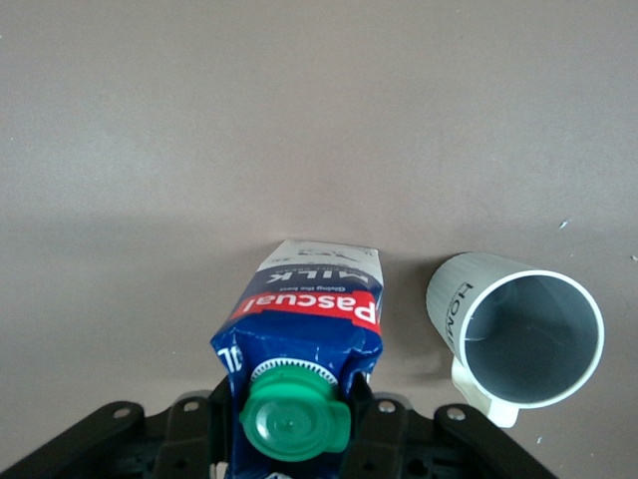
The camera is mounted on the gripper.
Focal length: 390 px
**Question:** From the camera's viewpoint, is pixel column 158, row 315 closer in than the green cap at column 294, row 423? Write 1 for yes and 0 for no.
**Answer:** 0

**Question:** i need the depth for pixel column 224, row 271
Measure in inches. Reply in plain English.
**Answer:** Measured from the camera, pixel column 224, row 271 is 12.5 inches away.

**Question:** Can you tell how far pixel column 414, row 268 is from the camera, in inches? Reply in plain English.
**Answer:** The distance between the lens and pixel column 414, row 268 is 12.3 inches.

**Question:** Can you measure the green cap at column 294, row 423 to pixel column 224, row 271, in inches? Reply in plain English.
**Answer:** Taking depth into account, the green cap at column 294, row 423 and pixel column 224, row 271 are 8.2 inches apart.

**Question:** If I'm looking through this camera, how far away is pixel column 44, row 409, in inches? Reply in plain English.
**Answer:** From the viewpoint of this photo, pixel column 44, row 409 is 13.3 inches away.

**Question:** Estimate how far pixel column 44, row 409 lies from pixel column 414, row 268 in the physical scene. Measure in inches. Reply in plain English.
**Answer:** Straight-line distance, pixel column 414, row 268 to pixel column 44, row 409: 13.5 inches.

